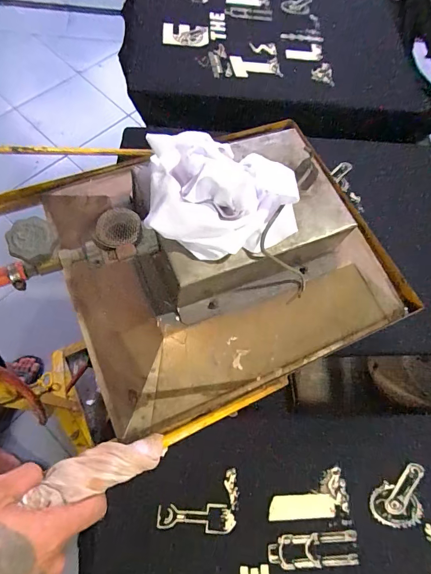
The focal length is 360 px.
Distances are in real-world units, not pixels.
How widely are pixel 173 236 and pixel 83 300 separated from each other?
18.3 centimetres

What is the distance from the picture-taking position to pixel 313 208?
0.389 metres

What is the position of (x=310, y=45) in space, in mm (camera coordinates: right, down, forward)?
(198, -507, 734)

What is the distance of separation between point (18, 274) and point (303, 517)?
42.8 centimetres

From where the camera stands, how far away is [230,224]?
33.2 centimetres

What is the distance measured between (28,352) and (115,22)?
1585mm

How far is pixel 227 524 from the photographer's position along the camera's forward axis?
43.2cm

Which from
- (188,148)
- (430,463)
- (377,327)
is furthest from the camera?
(430,463)

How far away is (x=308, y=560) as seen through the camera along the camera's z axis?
42.8 cm

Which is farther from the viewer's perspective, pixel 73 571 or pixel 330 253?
pixel 73 571

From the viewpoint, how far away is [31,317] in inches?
49.09

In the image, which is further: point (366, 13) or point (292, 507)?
point (366, 13)

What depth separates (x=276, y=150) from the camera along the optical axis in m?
0.411

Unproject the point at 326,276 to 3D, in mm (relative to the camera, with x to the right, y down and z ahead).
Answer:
(147, -15, 479)

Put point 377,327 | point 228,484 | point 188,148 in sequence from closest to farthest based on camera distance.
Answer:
point 188,148
point 228,484
point 377,327

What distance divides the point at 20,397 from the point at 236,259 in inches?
21.66

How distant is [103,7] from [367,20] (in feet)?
4.780

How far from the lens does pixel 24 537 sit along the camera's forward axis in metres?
0.242

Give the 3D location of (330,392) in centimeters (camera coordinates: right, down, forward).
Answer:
(17.9, 16.5, 57.6)

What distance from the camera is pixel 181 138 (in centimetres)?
33.7

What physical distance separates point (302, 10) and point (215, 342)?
0.780m

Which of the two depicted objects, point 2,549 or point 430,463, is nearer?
point 2,549

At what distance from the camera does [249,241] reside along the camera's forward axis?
0.351 m
